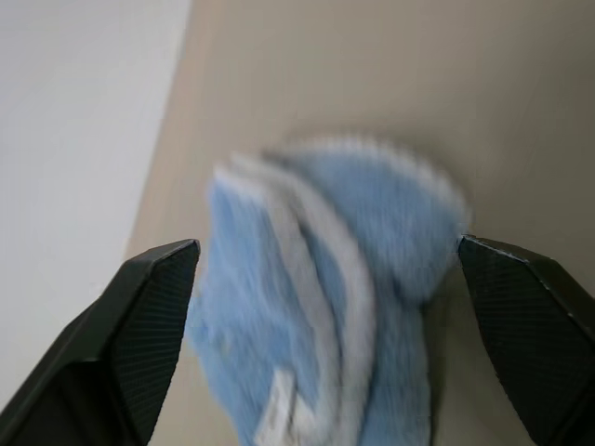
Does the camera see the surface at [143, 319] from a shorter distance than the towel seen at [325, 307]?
Yes
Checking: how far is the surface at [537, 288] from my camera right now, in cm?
6.7 cm
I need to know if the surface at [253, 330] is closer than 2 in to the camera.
No
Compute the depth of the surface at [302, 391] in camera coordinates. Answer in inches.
4.3 in
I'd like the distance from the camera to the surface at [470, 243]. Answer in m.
0.087 m
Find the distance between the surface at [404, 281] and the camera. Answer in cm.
9.4 cm
